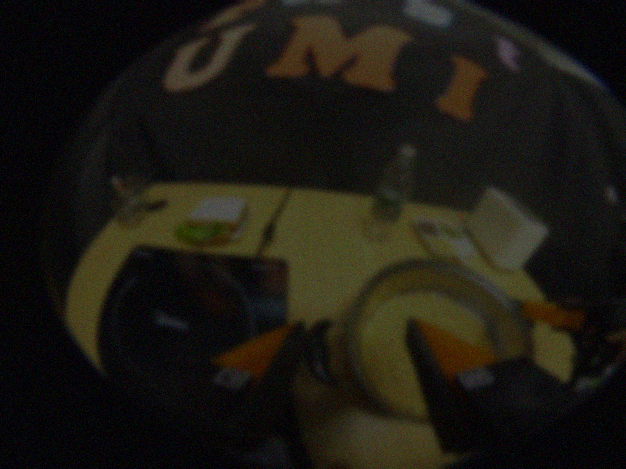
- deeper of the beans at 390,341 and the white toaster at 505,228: white toaster
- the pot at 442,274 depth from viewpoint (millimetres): 259
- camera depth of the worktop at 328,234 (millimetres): 429
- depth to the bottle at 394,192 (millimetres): 359
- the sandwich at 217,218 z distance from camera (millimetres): 354
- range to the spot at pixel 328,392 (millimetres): 170
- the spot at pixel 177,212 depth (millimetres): 416
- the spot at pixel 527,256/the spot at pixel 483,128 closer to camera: spot at pixel 527,256
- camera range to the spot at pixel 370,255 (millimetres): 391
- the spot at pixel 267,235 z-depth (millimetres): 370
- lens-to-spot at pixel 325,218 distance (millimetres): 479
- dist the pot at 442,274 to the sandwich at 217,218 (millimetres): 390
